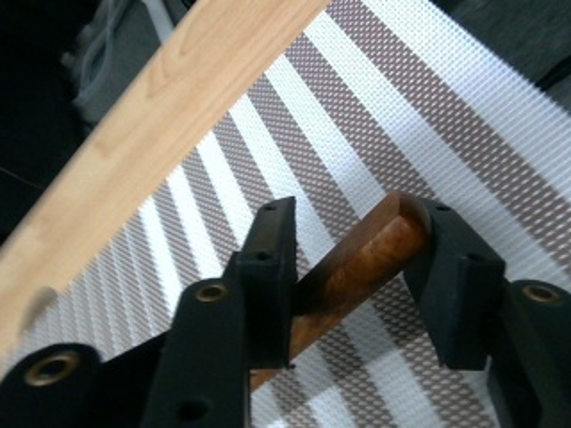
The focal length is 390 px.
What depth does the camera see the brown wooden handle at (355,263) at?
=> Roughly 8.4 cm.
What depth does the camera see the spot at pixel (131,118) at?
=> Roughly 22.0 cm.
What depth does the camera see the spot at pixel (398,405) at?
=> Roughly 10.2 cm.
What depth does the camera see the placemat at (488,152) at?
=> Roughly 10.2 cm.
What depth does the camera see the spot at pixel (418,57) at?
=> Roughly 12.1 cm.
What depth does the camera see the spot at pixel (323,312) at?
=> Roughly 8.9 cm.
